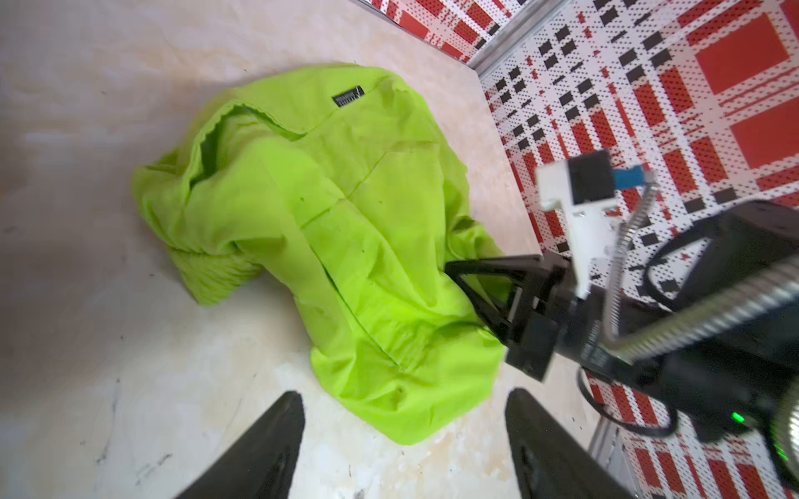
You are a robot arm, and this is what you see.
Measured in the wrist cam image, the lime-green cloth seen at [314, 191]'s vertical distance from the end effector's aim line is 4 centimetres up.
The side-to-side move that centers the gripper on the lime-green cloth is 5 centimetres to the left.
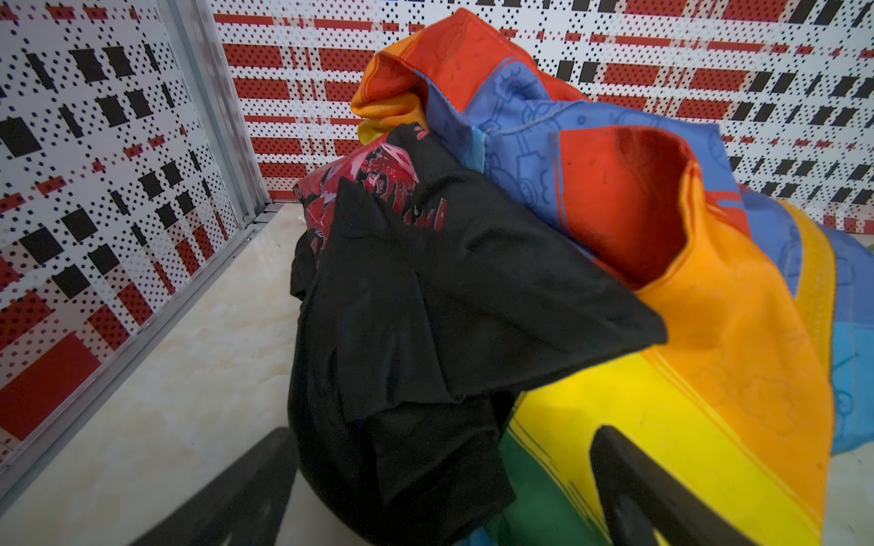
The side-to-side move that centers the gripper on the cloth seen at [724, 404] is 11 centimetres to the right.
